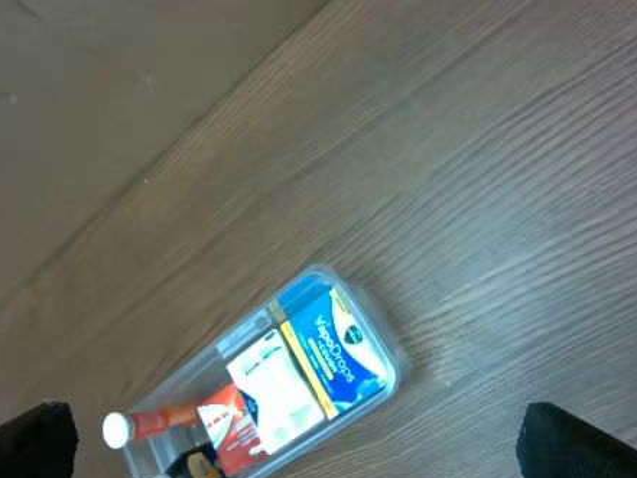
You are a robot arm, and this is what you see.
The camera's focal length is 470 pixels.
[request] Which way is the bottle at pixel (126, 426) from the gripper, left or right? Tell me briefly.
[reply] Left, I think.
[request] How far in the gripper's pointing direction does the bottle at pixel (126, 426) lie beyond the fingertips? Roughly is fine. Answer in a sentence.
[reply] The bottle at pixel (126, 426) is 283 millimeters ahead.
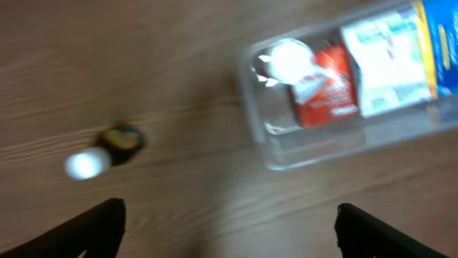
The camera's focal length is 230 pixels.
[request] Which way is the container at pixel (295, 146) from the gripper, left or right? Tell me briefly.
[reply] Right, I think.
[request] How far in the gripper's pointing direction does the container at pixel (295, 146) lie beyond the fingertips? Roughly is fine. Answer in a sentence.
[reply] The container at pixel (295, 146) is 227 millimeters ahead.
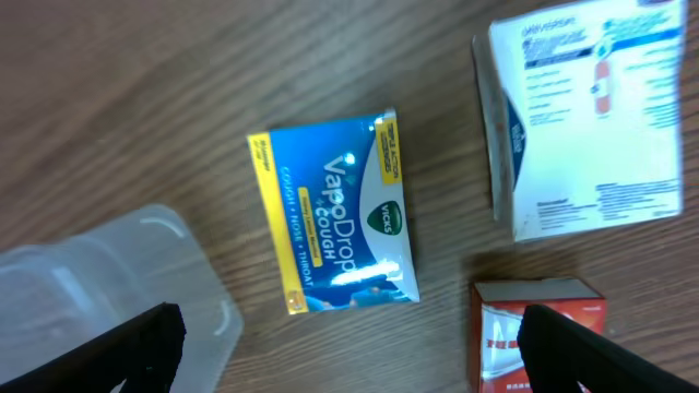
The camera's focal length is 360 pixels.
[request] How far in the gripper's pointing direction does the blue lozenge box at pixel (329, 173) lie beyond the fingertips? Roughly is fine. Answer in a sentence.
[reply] The blue lozenge box at pixel (329, 173) is 105 millimeters ahead.
